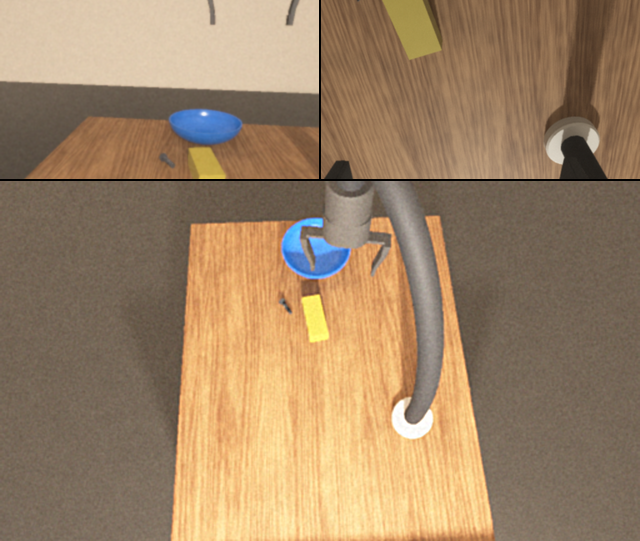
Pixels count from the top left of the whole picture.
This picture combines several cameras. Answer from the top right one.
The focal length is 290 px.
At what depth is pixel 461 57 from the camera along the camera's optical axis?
414mm

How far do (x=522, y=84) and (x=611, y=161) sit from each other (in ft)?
0.802

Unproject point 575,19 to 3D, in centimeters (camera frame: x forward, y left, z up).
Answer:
(39.9, -12.8, 9.4)

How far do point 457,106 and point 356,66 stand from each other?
0.511 feet

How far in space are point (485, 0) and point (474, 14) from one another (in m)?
0.022

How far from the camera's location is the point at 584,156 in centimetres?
43.0

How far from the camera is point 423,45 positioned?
1.195ft

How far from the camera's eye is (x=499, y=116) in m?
0.470

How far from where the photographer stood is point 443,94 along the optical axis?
442 mm

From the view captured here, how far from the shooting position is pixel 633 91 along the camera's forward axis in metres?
0.465

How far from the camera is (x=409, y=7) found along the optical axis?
1.116 feet

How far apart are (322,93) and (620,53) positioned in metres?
0.437

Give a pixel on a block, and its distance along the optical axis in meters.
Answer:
[412, 19], 0.347 meters

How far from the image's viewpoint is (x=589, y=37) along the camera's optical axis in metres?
0.414

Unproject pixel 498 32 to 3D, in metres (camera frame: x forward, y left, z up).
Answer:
(0.400, -0.024, 0.077)
